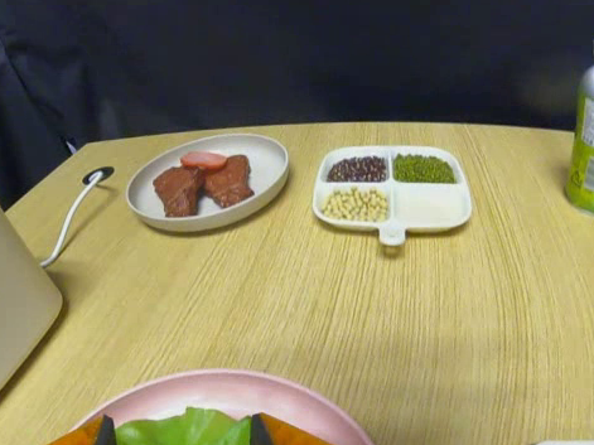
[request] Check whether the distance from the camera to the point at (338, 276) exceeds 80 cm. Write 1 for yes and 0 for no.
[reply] 0
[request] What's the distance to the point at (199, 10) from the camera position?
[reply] 64.0 cm
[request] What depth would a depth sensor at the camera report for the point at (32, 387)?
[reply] 26.6 cm
